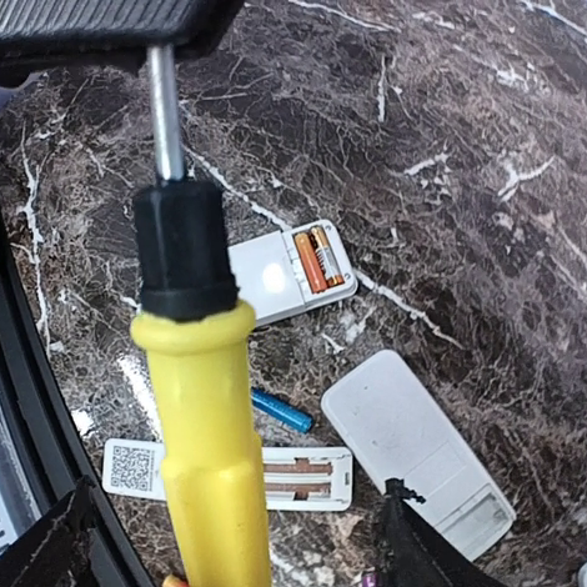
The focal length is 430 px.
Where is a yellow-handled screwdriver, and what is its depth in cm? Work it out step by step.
Pixel: (191, 327)
Edge pixels: (132, 327), (254, 320)
Size in pixels = sqrt((254 - 132)^2 + (327 - 320)^2) = 122 px
Real size: about 1.8 cm
Distance from the camera = focal length * real size / size in pixels = 430 * 1.8 / 122 = 6.3 cm
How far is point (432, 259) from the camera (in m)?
0.26
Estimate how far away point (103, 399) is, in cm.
28.3
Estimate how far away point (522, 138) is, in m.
0.27
